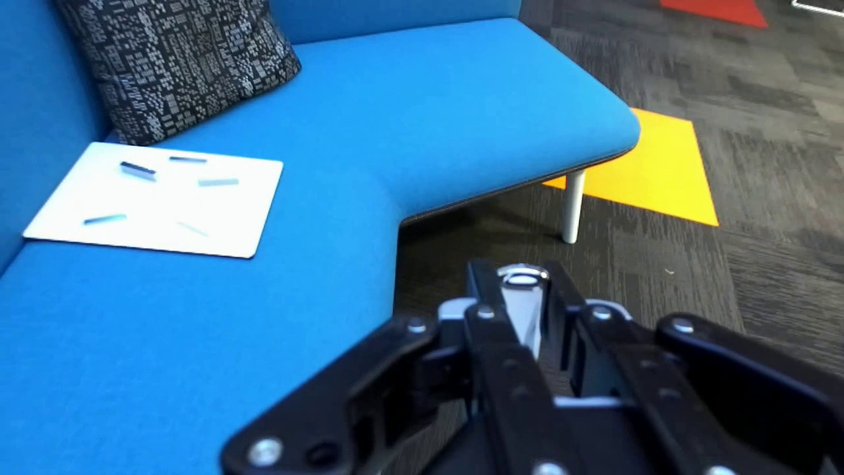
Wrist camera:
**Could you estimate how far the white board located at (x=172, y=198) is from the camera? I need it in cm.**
That's 69.3 cm.

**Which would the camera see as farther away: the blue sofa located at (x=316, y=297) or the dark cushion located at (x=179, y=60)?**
The dark cushion, by depth.

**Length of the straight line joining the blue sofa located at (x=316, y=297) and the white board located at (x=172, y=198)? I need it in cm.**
Estimated: 26.2 cm.

